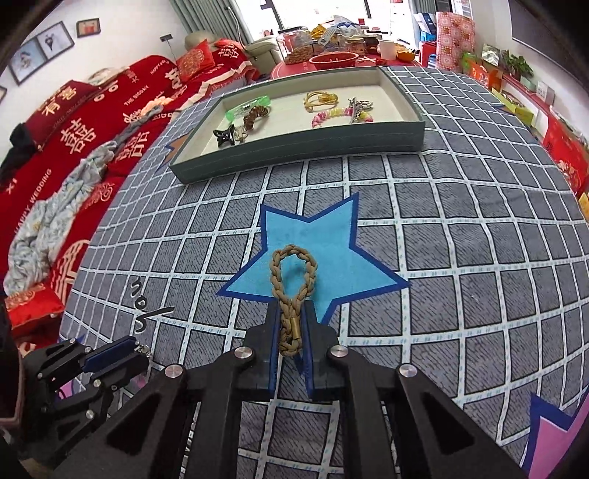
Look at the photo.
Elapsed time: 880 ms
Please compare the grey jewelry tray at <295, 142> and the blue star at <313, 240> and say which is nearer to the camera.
the blue star
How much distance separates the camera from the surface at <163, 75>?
1.36 m
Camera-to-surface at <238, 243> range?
0.19 m
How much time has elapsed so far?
880 ms
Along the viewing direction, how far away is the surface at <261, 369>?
0.07 m
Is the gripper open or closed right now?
Mostly closed, around a braided loop
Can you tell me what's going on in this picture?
A black gripper holds a braided tan loop above a blue star on a table with a grey checked cloth, with a tray of bracelets and hair ties behind it and a red-covered sofa to the left.
